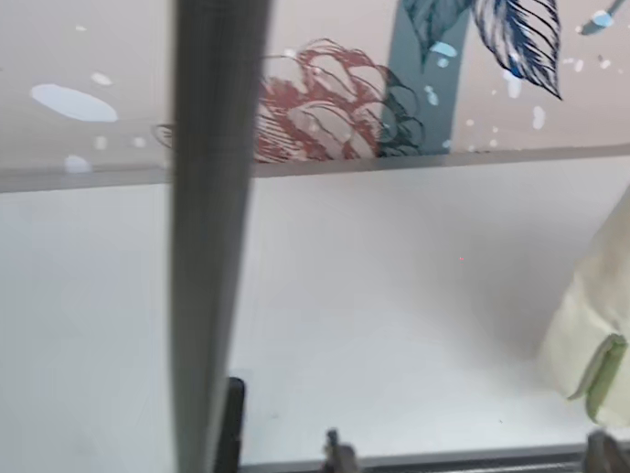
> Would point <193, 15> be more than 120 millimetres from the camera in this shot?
No
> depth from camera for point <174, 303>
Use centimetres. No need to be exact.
14
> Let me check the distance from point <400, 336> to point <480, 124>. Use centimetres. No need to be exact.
29
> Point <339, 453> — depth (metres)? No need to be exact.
0.10
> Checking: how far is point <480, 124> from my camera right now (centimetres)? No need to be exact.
69
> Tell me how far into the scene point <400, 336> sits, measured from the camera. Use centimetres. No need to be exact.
52
